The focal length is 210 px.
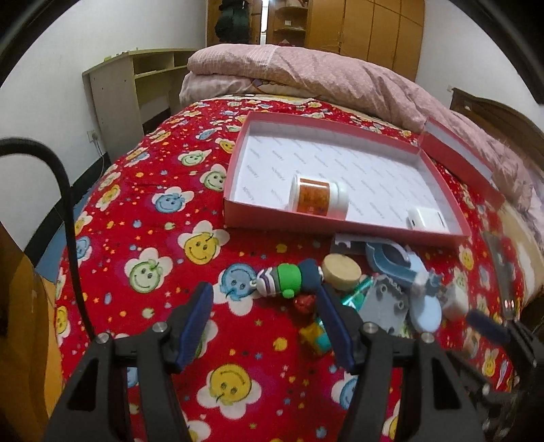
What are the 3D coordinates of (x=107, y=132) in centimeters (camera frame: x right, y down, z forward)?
(-101.6, -65.3, 96.0)

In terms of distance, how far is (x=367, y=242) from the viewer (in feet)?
0.500

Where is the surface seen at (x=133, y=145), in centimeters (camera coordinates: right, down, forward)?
(-82.1, -55.5, 104.7)

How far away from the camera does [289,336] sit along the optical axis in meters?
0.127

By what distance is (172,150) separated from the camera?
0.239 meters

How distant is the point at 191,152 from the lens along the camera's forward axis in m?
0.238

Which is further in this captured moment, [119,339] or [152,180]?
[152,180]

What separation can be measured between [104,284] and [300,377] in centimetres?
16.2

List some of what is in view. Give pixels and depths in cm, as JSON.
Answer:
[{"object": "cork disc", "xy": [341, 268], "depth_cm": 14.1}, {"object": "orange-labelled bottle", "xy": [318, 197], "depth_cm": 14.7}, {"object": "shallow red box", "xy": [306, 222], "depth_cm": 15.3}, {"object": "small white case", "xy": [427, 217], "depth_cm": 17.3}, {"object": "pink quilt", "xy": [306, 74], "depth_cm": 54.5}]

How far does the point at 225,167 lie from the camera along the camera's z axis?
215 mm

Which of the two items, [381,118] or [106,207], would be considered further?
[381,118]

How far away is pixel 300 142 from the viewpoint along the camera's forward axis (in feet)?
0.856

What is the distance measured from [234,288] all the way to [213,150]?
0.172 metres

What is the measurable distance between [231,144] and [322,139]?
0.419ft

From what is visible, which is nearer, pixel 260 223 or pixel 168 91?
pixel 260 223

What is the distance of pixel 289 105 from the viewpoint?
0.449 metres

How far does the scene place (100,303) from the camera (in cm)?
11.9

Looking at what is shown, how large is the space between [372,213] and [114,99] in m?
1.393
